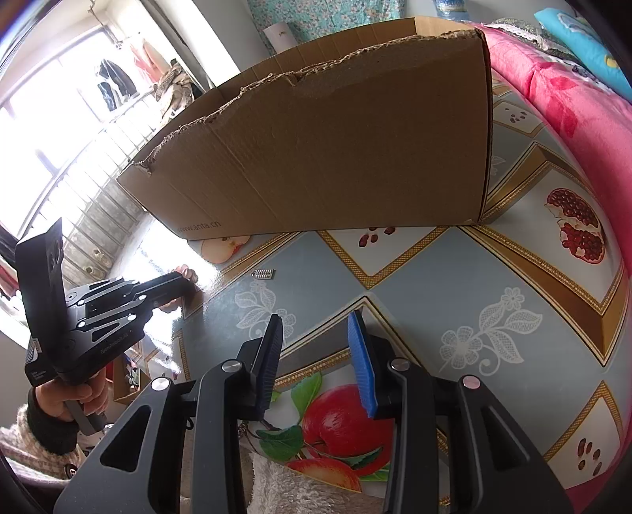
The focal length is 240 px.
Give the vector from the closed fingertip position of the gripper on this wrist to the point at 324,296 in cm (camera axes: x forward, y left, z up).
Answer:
(1.8, -0.6, 1.6)

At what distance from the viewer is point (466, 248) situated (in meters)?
0.12

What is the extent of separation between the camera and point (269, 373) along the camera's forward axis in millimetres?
83

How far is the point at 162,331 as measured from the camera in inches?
7.67

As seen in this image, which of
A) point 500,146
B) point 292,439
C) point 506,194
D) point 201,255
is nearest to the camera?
point 292,439

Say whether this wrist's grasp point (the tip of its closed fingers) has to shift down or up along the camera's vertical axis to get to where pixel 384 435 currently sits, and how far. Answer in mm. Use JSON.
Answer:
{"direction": "down", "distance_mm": 45}

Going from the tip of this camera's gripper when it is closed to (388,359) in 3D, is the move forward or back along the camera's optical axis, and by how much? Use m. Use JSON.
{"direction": "back", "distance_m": 0.049}

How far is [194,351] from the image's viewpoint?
165 millimetres

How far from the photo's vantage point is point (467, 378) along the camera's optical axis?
0.06m

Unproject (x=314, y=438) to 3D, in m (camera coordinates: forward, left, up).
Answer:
(0.101, -0.001, -0.090)

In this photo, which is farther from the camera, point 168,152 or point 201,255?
point 201,255

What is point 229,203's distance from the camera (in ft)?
0.57

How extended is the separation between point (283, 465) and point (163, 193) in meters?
0.22

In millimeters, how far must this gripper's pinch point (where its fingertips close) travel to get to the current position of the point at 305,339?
12

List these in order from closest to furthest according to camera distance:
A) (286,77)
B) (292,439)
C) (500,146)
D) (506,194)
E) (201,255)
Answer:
(286,77) < (292,439) < (506,194) < (500,146) < (201,255)

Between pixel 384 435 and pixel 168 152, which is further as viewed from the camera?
pixel 168 152

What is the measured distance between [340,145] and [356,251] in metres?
0.07

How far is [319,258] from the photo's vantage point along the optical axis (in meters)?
0.17

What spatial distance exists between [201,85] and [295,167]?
2.07 metres

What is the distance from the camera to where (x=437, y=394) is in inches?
2.49

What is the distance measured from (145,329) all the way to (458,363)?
0.904 feet

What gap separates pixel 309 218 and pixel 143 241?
1.081ft

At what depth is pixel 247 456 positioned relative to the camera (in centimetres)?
10.7

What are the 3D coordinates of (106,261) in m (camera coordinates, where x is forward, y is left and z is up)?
(1.720, 1.993, 0.005)

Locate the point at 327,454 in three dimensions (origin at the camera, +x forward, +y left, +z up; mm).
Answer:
(94, -7, -96)

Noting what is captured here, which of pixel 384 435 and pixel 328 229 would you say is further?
pixel 328 229

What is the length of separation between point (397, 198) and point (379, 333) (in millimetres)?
76
